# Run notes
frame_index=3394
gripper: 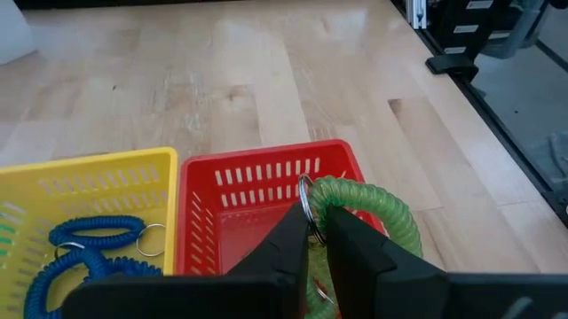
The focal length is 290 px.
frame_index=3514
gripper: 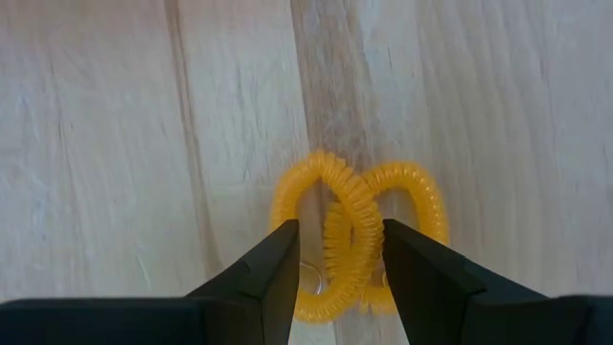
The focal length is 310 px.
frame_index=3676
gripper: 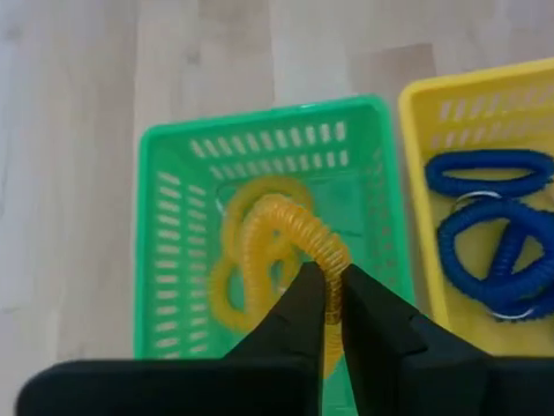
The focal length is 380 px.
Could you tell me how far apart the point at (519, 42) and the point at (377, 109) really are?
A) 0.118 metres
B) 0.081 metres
A

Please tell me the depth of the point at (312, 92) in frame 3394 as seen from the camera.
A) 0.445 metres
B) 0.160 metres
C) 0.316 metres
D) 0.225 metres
C

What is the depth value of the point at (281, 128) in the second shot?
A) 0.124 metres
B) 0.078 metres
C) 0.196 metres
A

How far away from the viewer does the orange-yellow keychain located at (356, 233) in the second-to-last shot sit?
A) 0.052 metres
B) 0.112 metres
B

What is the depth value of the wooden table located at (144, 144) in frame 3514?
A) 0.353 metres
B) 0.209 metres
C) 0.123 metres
C

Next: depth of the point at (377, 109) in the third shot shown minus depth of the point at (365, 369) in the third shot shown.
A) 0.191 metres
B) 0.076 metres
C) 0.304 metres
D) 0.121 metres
B

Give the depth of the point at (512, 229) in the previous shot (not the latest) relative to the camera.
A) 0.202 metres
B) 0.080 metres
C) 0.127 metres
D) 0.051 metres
C

